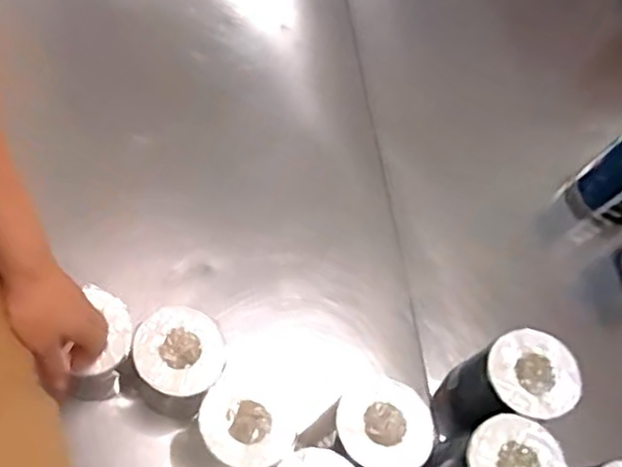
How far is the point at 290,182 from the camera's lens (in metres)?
0.965

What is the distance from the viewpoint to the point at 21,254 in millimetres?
458

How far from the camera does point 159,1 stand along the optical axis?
1.064 meters

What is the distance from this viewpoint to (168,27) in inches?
40.90

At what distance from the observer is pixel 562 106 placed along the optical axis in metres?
1.256

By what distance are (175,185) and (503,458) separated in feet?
1.696

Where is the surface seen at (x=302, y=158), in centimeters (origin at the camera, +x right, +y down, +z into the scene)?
(-1.8, -10.5, 98.2)

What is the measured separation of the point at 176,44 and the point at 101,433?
1.946 feet

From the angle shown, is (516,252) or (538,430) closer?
(538,430)

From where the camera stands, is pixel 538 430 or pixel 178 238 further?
pixel 178 238

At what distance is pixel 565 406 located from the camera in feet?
2.391

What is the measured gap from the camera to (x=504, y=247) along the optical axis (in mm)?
938

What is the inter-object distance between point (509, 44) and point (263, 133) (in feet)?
1.863

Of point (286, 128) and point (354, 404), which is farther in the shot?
point (286, 128)

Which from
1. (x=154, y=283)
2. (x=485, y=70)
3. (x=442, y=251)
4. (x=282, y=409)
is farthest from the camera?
(x=485, y=70)

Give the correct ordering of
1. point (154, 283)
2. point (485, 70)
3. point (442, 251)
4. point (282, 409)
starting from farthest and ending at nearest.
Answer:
1. point (485, 70)
2. point (442, 251)
3. point (154, 283)
4. point (282, 409)

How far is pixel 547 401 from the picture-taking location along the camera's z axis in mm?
729

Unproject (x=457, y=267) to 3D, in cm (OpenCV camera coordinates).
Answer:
(17.6, 4.5, 92.2)

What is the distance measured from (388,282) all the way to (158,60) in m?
0.472

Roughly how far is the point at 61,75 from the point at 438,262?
61.8 centimetres

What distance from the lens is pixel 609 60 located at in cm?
132.2

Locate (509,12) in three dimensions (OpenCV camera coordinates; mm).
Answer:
(338, -394, 1359)

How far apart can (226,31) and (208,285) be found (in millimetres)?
415
